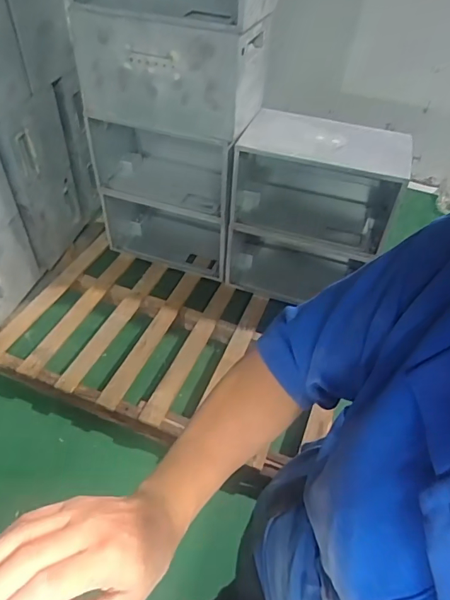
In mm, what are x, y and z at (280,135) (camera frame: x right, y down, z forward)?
(175, -516, 1388)

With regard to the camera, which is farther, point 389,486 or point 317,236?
point 317,236

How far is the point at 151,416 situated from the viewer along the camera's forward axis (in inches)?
54.08

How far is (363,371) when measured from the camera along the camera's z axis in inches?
12.26

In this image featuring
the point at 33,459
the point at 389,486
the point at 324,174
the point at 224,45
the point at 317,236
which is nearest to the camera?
the point at 389,486

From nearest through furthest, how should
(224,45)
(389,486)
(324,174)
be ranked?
(389,486), (224,45), (324,174)

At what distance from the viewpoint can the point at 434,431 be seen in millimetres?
225

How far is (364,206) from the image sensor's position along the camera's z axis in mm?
1714

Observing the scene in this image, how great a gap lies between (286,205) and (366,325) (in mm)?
1508

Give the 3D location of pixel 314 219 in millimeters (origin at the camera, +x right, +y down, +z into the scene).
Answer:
(360, -322, 1770)

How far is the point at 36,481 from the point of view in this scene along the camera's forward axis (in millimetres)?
1337

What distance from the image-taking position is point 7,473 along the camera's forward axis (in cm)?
132.2

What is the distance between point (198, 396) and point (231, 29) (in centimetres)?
112.9

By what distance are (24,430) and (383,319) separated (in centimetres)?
139.7

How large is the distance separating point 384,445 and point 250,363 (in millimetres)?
165

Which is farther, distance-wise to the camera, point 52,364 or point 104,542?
point 52,364

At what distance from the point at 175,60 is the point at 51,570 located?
133.5 centimetres

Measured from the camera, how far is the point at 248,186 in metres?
1.701

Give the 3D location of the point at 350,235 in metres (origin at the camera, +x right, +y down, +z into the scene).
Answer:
(0.432, -0.222, 1.519)

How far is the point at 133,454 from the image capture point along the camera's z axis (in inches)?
56.19

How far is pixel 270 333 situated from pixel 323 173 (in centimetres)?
143.0

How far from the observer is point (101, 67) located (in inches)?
51.28

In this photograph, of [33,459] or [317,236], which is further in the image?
[317,236]
